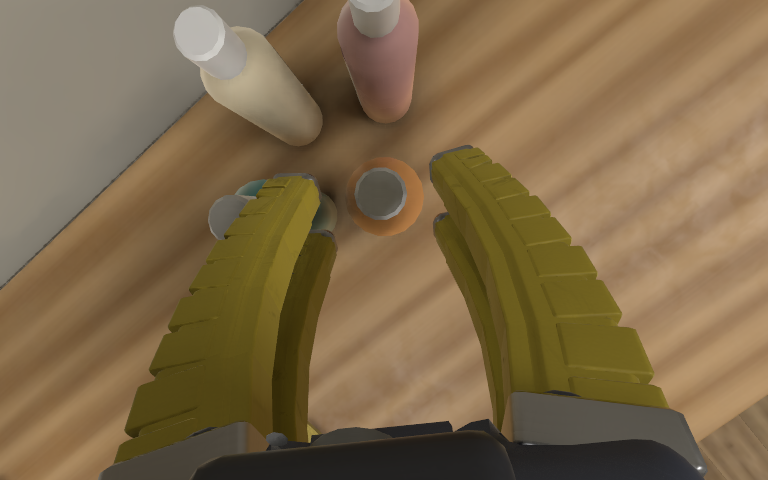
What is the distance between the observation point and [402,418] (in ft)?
1.161

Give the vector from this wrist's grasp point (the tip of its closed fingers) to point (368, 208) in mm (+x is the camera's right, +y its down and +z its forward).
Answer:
(-6, -3, 21)

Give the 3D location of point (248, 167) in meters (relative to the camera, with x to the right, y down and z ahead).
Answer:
(-0.138, -0.074, 0.337)

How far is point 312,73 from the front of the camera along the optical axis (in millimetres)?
326

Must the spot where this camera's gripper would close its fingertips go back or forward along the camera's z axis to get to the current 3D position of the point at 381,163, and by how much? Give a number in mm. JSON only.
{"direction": "forward", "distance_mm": 56}

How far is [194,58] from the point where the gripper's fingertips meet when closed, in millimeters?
123

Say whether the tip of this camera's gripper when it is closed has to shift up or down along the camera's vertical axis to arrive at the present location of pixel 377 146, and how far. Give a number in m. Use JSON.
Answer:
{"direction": "up", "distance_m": 0.080}

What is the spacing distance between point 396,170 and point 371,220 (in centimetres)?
3.3

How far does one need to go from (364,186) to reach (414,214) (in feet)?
0.164

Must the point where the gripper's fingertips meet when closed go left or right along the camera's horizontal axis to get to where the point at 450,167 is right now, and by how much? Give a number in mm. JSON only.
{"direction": "right", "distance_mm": 27}

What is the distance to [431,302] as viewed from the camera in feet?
1.119

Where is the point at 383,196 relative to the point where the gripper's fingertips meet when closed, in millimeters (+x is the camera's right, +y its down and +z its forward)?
(2, -9, 20)

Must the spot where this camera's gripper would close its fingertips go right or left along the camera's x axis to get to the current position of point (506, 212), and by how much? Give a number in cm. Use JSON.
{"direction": "right", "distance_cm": 3.7}

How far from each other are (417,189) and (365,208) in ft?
0.162

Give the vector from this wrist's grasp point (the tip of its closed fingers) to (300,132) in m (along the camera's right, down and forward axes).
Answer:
(-0.071, -0.081, 0.143)

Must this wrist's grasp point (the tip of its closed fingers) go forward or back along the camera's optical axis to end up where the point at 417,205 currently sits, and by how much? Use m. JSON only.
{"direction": "forward", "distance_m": 0.059}

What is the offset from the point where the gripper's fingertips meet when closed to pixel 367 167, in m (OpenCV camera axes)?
(-0.008, -0.032, 0.057)

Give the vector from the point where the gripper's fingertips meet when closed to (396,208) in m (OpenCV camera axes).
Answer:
(0.008, -0.003, 0.021)

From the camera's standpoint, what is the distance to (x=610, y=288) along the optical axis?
33.1cm

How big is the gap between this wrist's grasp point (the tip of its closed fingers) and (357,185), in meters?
0.029
